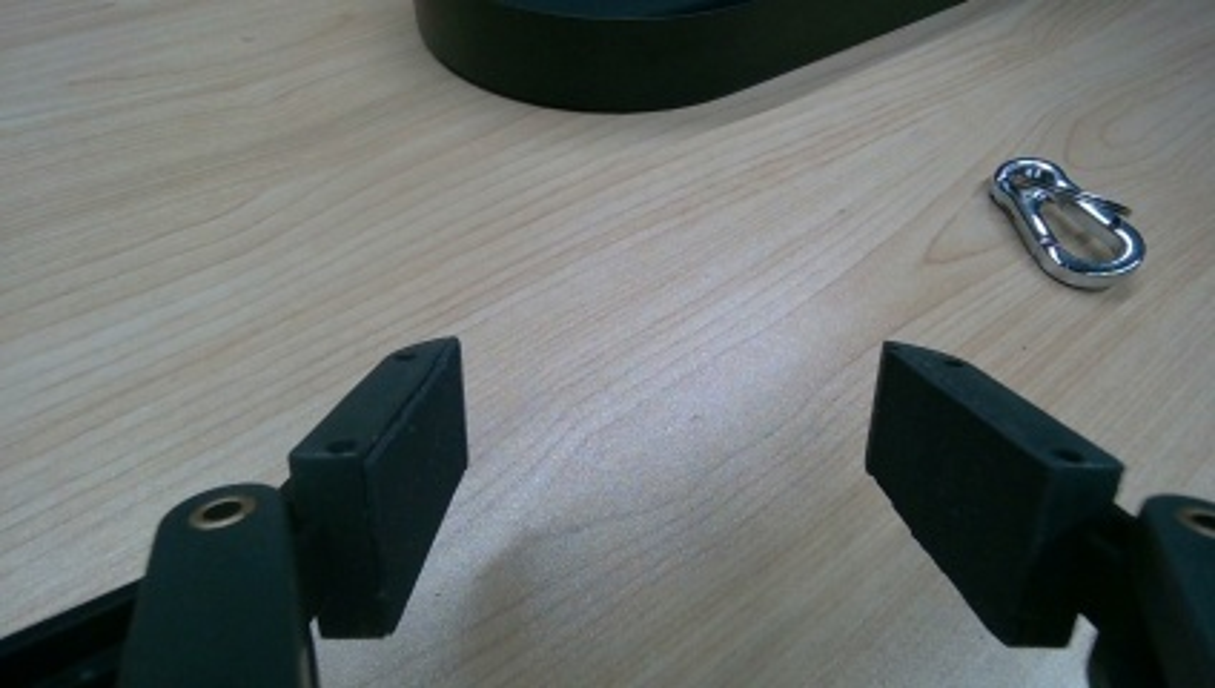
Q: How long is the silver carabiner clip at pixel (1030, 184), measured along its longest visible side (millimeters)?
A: My estimate is 43mm.
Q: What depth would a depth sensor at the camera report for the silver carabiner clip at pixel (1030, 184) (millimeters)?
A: Estimated at 179mm.
